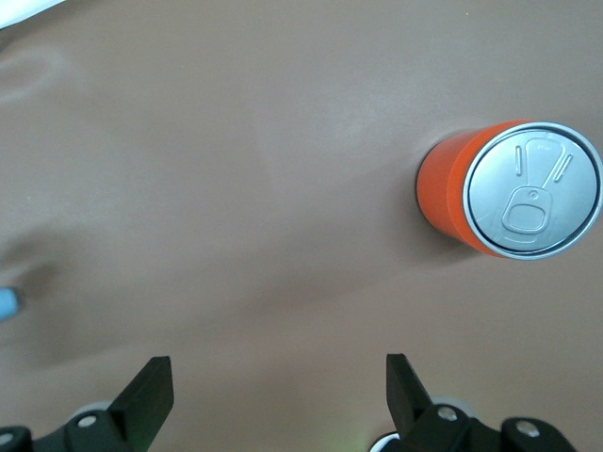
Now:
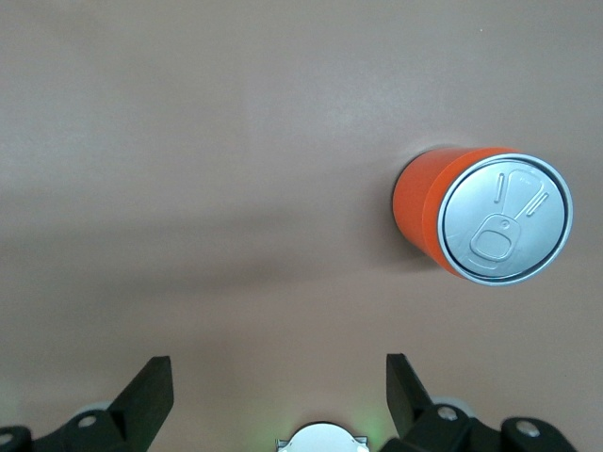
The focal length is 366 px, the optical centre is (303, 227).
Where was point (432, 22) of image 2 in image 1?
[417, 18]
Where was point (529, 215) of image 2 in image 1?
[556, 180]
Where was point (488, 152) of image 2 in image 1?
[500, 128]
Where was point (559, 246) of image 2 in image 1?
[597, 204]
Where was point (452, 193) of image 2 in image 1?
[472, 176]
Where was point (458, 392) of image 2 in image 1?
[531, 377]
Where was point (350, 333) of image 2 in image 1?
[404, 336]
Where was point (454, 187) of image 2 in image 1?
[472, 170]
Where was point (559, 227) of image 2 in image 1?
[592, 186]
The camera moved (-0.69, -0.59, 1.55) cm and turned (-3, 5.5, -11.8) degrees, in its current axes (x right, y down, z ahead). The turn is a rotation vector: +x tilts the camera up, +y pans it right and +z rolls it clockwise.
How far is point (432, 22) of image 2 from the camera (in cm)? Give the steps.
Match in image 1: (417, 18)
Lens distortion: small
With the camera's turn undone = (417, 18) rotated by (3, -5.5, 11.8) degrees = (424, 23)
Parallax in x = 424 − 432 = -8 px, too small to triangulate
Depth by eye ≈ 57.6 cm
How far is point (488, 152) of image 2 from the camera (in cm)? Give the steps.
Match in image 1: (500, 128)
Lens distortion: small
With the camera's turn undone = (500, 128) rotated by (3, -5.5, 11.8) degrees = (476, 150)
Parallax in x = 476 − 488 = -12 px
Pixels from centre = 476 − 303 = 173 px
Depth = (focal length × move right − pixels from centre × move ahead) / parallax = (366 × (-0.69) − 173 × 1.55) / (-12) = (-252.54 − 268.15) / (-12) = -520.69 / (-12) = 43.4 cm
